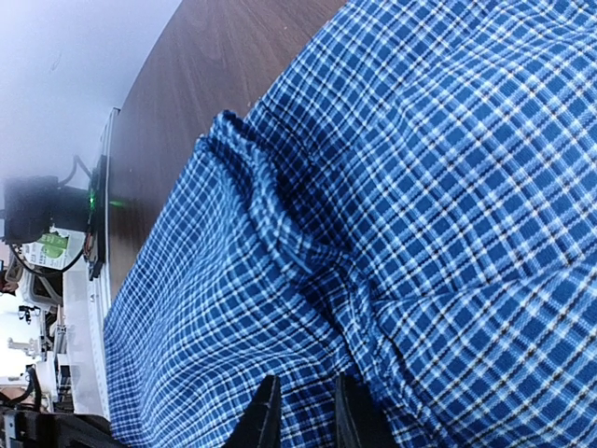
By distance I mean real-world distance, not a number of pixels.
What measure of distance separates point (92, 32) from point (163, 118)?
29.3 centimetres

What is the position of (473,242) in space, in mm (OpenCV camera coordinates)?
(41, 5, 68)

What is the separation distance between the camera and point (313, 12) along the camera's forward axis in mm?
140

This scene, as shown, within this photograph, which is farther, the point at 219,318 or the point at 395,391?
the point at 219,318

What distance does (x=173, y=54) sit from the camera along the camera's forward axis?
0.286 metres

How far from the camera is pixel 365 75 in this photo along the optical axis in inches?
3.74

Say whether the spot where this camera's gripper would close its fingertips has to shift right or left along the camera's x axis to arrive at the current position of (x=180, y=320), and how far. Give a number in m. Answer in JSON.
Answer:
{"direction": "left", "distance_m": 0.050}

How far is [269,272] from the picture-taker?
9.0cm

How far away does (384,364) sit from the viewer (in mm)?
75

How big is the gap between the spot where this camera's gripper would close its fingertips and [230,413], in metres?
0.040

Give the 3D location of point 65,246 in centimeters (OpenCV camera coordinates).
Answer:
(-67.1, 7.0, 71.8)

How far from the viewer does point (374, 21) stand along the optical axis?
88mm

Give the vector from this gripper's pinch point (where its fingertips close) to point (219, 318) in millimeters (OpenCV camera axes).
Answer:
(-29, -23, 7)

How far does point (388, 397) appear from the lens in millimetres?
72

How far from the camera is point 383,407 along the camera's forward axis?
73 millimetres

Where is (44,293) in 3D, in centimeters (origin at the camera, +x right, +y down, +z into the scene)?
(-185.3, 51.0, 169.5)

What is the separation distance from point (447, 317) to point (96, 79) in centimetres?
58.9

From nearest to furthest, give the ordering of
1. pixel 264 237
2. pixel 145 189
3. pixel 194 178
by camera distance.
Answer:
pixel 264 237
pixel 194 178
pixel 145 189

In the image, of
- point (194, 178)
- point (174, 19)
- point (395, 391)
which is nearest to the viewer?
point (395, 391)

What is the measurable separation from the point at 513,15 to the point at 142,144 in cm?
32.6

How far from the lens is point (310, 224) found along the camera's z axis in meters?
0.104

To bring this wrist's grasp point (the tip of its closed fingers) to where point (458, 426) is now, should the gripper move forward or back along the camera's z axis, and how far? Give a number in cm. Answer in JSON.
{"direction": "back", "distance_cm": 3.3}

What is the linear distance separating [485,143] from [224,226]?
0.287ft

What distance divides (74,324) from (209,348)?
24.22 inches

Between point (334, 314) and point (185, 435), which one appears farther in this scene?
point (185, 435)

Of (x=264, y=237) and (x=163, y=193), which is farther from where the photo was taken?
(x=163, y=193)

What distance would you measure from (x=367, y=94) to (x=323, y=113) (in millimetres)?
17
